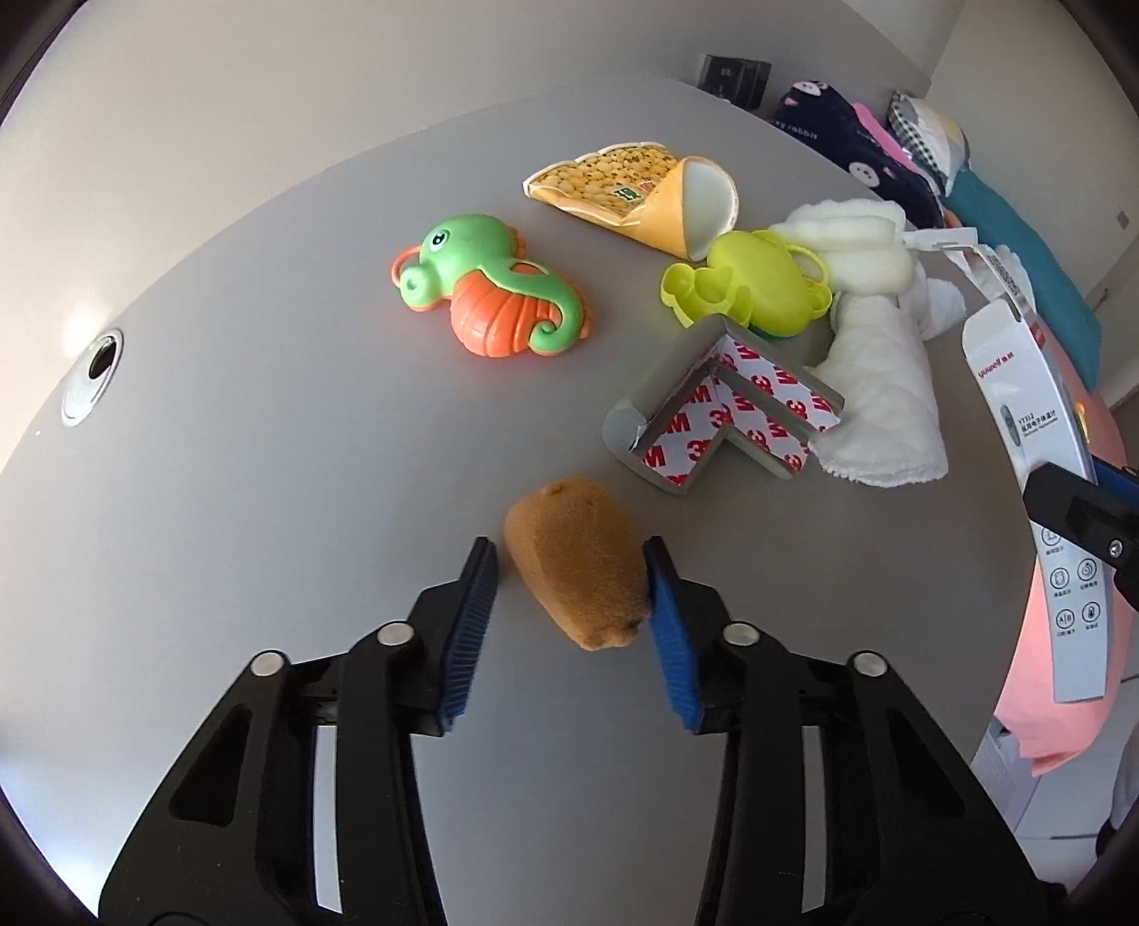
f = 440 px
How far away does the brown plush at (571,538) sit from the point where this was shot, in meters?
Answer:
0.099 m
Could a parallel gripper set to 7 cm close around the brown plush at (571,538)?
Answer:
Yes
